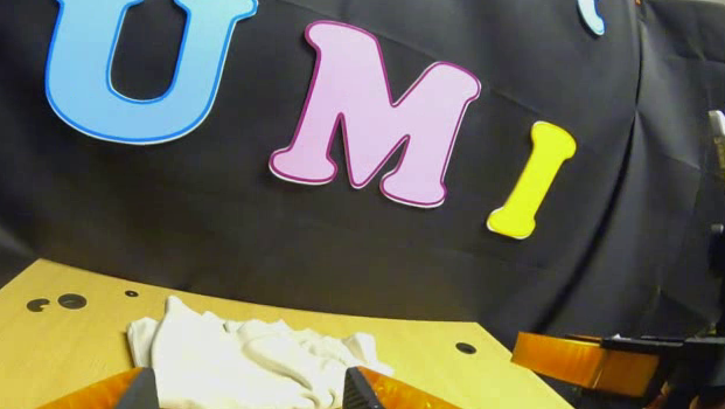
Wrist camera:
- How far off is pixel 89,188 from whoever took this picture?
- Maybe 512 mm.
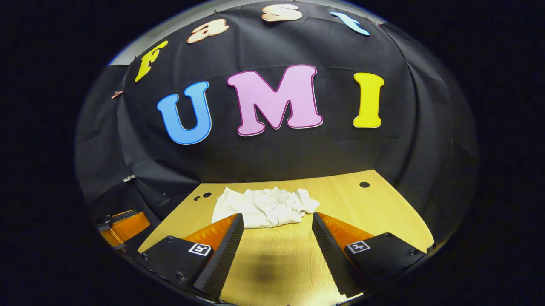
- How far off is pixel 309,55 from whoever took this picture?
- Maybe 410 mm.
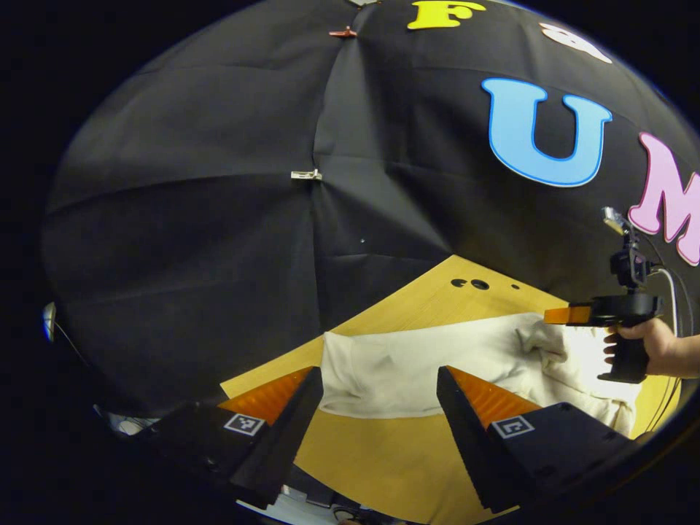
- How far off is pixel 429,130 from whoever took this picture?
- Maybe 539 mm.
